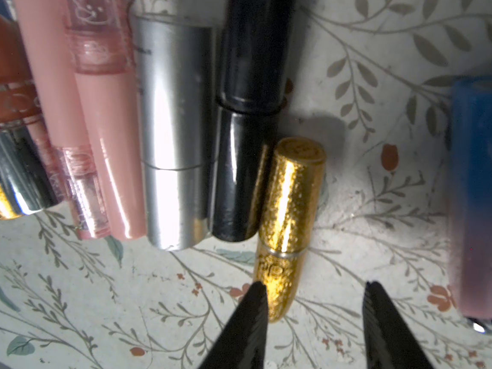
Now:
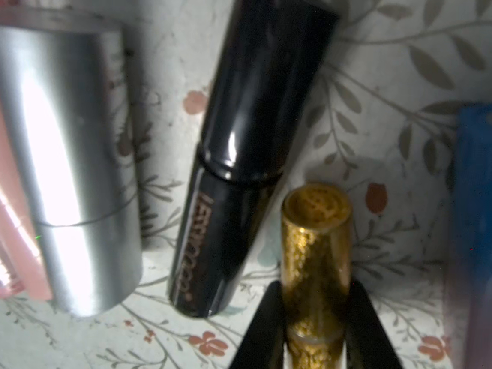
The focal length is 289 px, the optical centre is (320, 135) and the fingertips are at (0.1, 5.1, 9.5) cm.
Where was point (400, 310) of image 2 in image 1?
[410, 260]
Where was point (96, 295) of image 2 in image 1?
[181, 230]
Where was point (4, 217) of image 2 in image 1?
[104, 172]
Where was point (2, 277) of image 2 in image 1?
[95, 223]
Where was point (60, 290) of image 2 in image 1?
[153, 225]
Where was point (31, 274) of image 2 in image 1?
[117, 221]
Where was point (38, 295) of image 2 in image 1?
[122, 237]
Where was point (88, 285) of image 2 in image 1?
[176, 221]
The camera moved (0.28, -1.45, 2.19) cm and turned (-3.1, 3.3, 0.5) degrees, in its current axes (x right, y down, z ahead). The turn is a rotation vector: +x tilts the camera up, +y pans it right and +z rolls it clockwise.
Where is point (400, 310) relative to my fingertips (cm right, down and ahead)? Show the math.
Match in image 1: (410, 260)
Lens distortion: small
Corrected for the turn = (410, 260) rotated by (3.1, -3.3, -0.5) degrees = (391, 239)
Disparity in y = 239 - 310 = -71 px
Pixels from centre = 239 - 135 = 104 px
Depth = (focal length · move down - pixels from centre · move ahead) / disparity = (289 · (-1.45) - 104 · 2.19) / (-71) = (-419.05 - 227.76) / (-71) = -646.81 / (-71) = 9.1 cm
Right of the camera ≈ 2.5 cm
Down from the camera ≈ 5.2 cm
Offset = (right, down, depth) - fingertips = (2.5, 5.2, 9.1) - (0.1, 5.1, 9.5) = (2.4, 0.1, -0.4) cm
Would the fingertips close on that exact spot? maybe
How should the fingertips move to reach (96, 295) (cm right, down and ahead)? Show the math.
Match in image 1: (181, 230)
Lens distortion: small
Corrected for the turn = (181, 230) rotated by (3.1, -3.3, -0.5) degrees = (163, 217)
Disparity in y = 217 - 295 = -78 px
Pixels from centre = 217 - 135 = 82 px
Depth = (focal length · move down - pixels from centre · move ahead) / disparity = (289 · (-1.45) - 82 · 2.19) / (-78) = (-419.05 - 179.58) / (-78) = -598.63 / (-78) = 7.7 cm
Right of the camera ≈ -6.0 cm
Down from the camera ≈ 4.0 cm
Offset = (right, down, depth) - fingertips = (-6.0, 4.0, 7.7) - (0.1, 5.1, 9.5) = (-6.1, -1.1, -1.8) cm
Would the fingertips close on that exact spot? no
